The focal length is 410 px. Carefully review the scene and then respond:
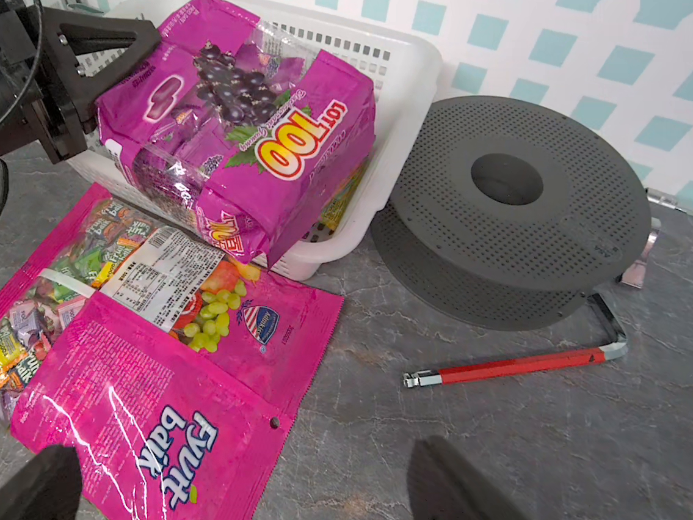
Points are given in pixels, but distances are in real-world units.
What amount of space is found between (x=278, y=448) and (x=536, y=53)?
43.9 centimetres

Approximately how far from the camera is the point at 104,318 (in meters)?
0.286

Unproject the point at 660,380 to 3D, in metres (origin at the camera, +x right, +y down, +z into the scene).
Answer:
(0.230, 0.085, 0.390)

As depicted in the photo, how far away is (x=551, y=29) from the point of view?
1.489 feet

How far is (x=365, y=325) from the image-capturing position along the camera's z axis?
373mm

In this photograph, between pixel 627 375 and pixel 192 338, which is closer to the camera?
pixel 192 338

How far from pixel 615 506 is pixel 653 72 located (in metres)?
0.353

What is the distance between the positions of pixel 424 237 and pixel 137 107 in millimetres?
231

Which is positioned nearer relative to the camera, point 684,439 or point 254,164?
point 254,164

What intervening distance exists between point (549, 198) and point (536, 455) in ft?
0.602

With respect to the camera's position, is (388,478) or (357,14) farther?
(357,14)

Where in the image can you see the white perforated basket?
(403, 76)

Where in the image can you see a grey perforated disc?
[511, 202]

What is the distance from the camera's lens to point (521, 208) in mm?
374

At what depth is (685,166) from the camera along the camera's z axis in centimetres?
50.8

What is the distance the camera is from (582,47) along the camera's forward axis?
458 mm

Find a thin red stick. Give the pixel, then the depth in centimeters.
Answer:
[516,365], 36.5 centimeters

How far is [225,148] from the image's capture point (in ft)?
0.789

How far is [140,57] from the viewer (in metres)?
0.251

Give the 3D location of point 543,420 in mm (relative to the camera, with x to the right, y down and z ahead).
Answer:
(138, 110, 356)
